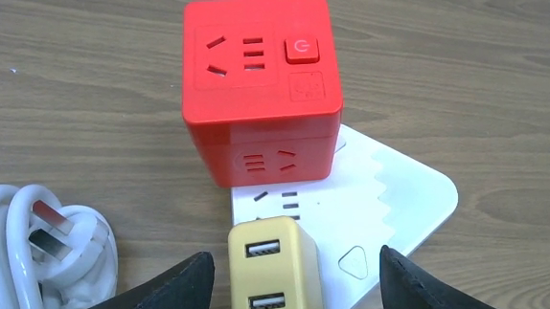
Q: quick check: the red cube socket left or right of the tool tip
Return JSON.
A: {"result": "left"}
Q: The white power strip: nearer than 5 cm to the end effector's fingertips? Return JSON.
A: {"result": false}
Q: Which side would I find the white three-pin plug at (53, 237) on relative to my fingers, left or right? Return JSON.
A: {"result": "left"}
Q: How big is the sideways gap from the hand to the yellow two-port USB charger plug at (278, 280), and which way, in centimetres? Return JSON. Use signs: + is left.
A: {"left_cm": 0.6}
